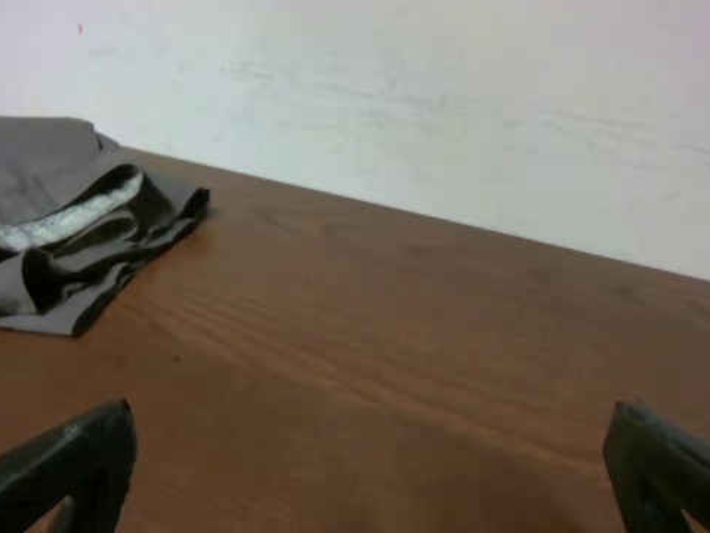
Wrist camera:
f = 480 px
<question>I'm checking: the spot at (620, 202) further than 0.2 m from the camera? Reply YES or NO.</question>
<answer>YES</answer>
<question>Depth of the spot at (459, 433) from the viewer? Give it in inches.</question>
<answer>It's about 12.6 in away.</answer>
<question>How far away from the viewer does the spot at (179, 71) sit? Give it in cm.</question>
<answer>About 67.9 cm from the camera.</answer>
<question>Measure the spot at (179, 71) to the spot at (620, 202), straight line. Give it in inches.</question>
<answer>They're about 23.8 in apart.</answer>
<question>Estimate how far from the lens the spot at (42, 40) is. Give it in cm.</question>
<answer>It's roughly 74.4 cm from the lens.</answer>
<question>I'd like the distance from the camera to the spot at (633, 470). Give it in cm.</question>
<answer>8.4 cm or so.</answer>
